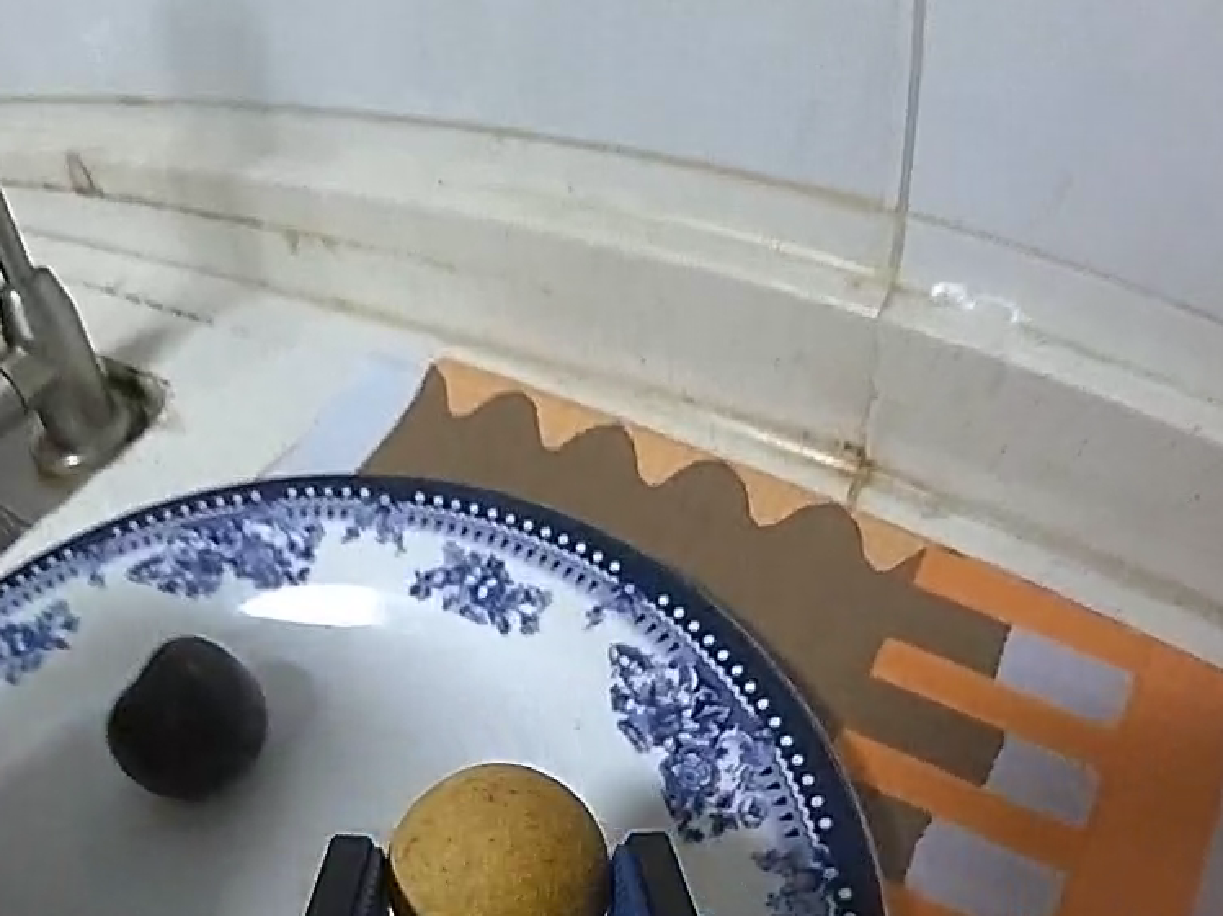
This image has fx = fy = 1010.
Where is the blue-and-white plate @ [413, 629] relative to the dark round fruit @ [186, 725] in the image, left or right? right
in terms of distance from the camera, is the small brown-yellow round fruit @ [495, 858] farther or closer than the blue-and-white plate @ [413, 629]? closer
For a robot that picked up the dark round fruit @ [186, 725], which way would it carry it to reach the small brown-yellow round fruit @ [495, 858], left or right in the frame? right
